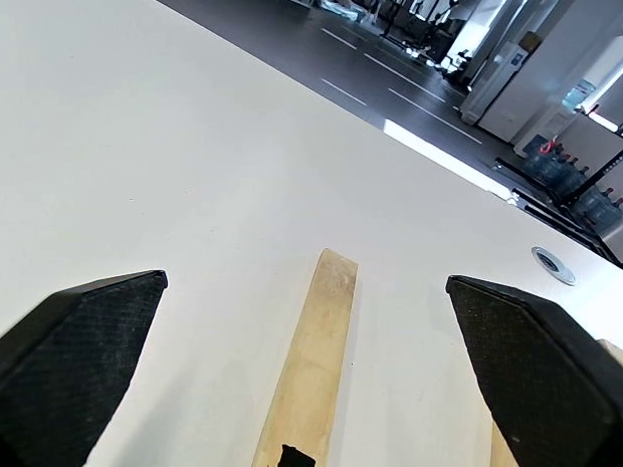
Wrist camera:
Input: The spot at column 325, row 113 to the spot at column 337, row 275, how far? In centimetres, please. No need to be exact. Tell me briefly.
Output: Estimated: 29 centimetres.
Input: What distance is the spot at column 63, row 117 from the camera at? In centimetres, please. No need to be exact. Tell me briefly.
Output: 21 centimetres, roughly.
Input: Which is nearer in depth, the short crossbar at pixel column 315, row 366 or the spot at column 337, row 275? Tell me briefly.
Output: I'd say the short crossbar at pixel column 315, row 366.
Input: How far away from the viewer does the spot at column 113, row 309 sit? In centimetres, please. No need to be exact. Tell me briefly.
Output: The camera is 7 centimetres from the spot at column 113, row 309.
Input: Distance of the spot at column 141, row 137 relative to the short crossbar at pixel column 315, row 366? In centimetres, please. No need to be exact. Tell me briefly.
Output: Close to 20 centimetres.
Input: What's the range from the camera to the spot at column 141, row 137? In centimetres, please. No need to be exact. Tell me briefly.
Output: Around 22 centimetres.
